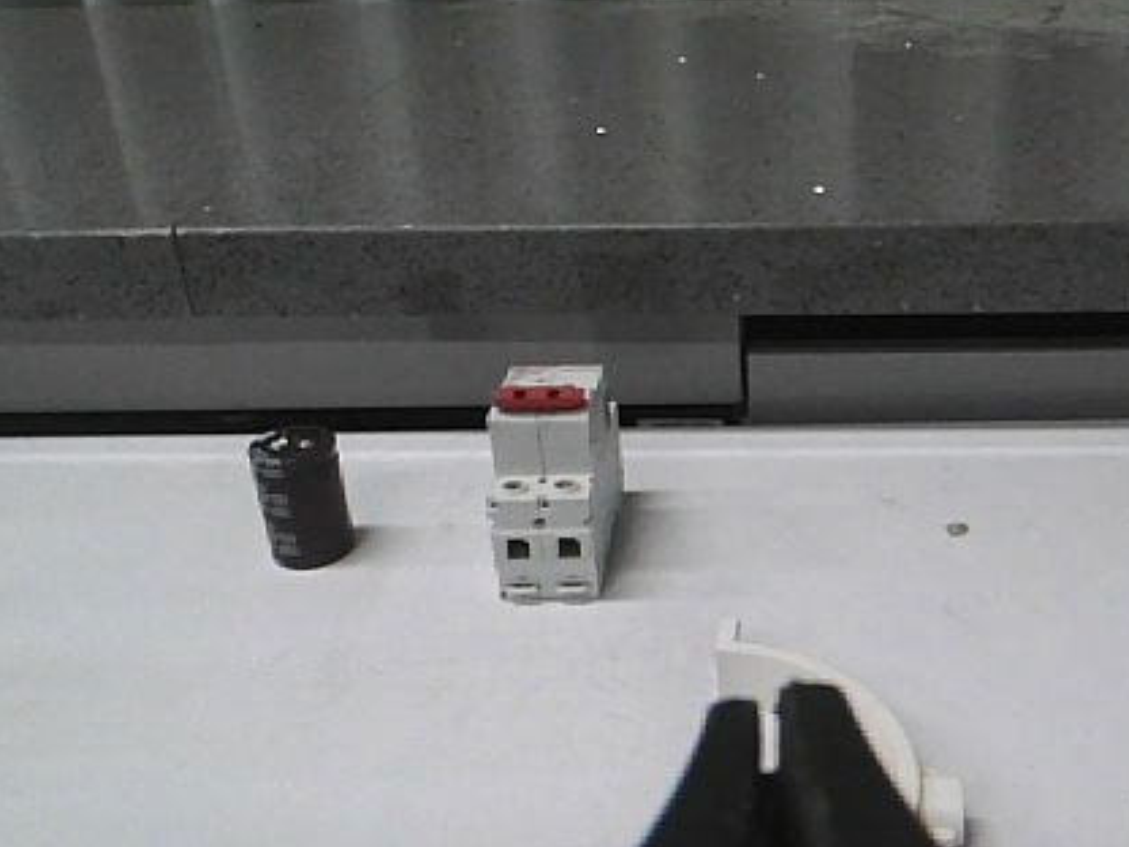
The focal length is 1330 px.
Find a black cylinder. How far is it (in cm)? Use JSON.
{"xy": [299, 487], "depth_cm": 48.2}
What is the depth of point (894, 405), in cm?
59.6
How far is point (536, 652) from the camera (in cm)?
44.7
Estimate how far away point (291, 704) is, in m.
0.42
